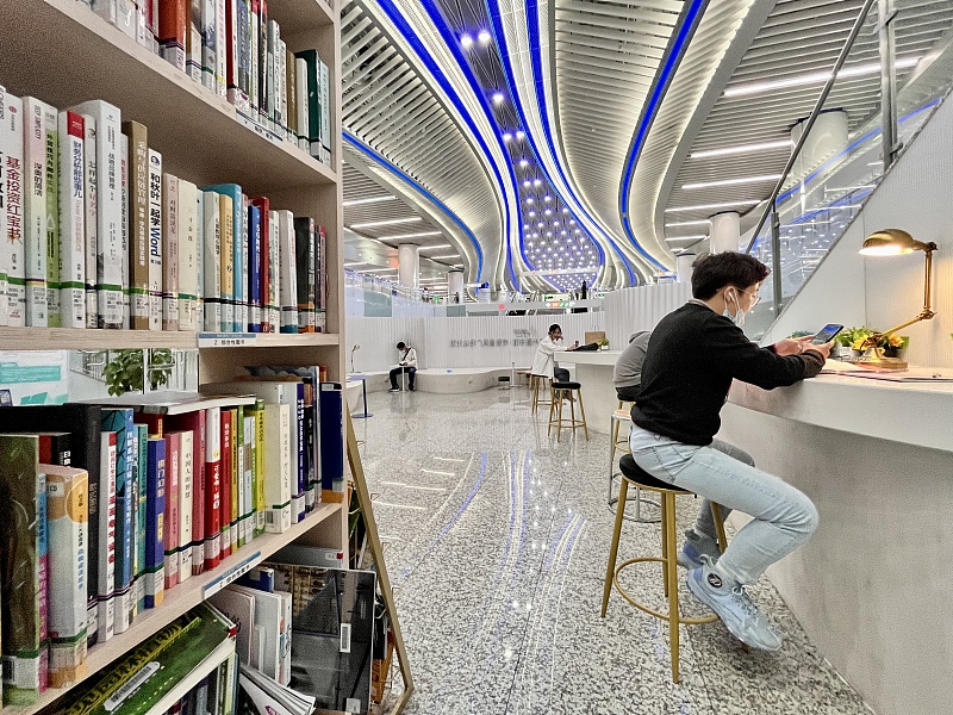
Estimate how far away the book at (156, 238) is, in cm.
80.5
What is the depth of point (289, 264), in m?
1.151
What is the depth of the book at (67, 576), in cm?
65.0
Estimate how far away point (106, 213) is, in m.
0.716
